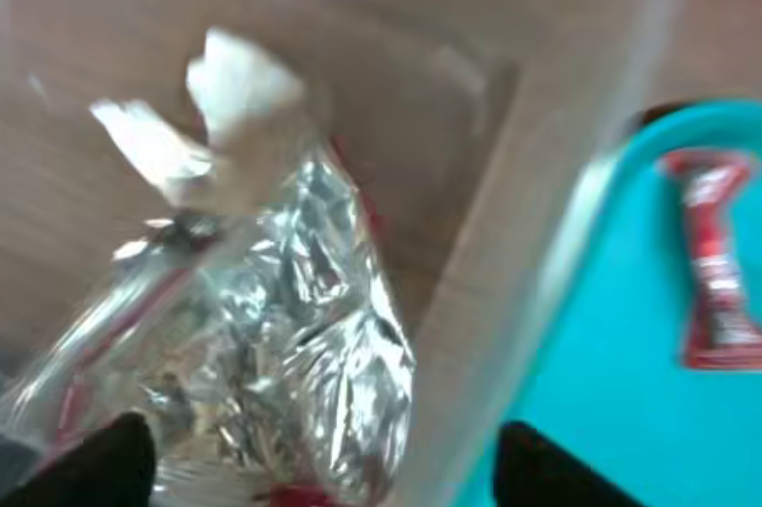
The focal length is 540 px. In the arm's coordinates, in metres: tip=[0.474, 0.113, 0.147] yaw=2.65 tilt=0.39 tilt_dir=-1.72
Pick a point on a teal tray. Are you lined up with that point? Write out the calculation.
Teal tray: pixel (726, 447)
Spot straight below the gripper: (353, 345)
Offset right in the image ~ 0.152 m
Offset up in the image ~ -0.059 m
Image right, in the arm's axes = (cos(yaw), sin(yaw)) = (cos(2.65), sin(2.65)) = (-0.882, 0.472)
Image up, in the arm's axes = (-sin(yaw), cos(yaw)) = (-0.472, -0.882)
Move = offset right * image right + offset up * image up = 0.152 * (-0.882, 0.472) + (-0.059) * (-0.472, -0.882) = (-0.106, 0.124) m
Target = tip + move = (0.474, 0.113) + (-0.106, 0.124) = (0.368, 0.237) m
Length of the move = sqrt((-0.106)**2 + 0.124**2) = 0.163 m
Lined up (within 0.02 m)? 0.163 >= 0.02, so no
